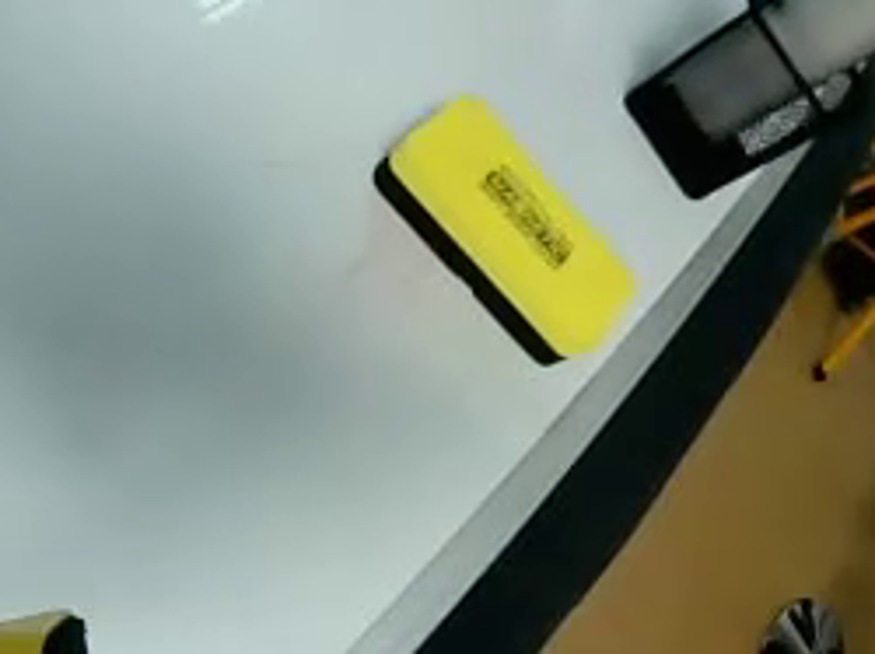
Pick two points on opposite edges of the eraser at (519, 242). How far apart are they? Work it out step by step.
Real size ≈ 11.4 cm
Opposite edges: (414, 122), (607, 343)
Apparent size = sqrt((607 - 414)^2 + (343 - 122)^2) = 293 px
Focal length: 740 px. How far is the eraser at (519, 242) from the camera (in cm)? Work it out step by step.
Depth = focal length * real size / apparent size = 740 * 11.4 / 293 = 28.8 cm
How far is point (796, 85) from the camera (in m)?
0.33
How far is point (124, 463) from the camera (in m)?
0.20
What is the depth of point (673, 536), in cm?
135.8
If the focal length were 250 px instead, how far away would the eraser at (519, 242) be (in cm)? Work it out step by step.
Depth = focal length * real size / apparent size = 250 * 11.4 / 293 = 9.7 cm
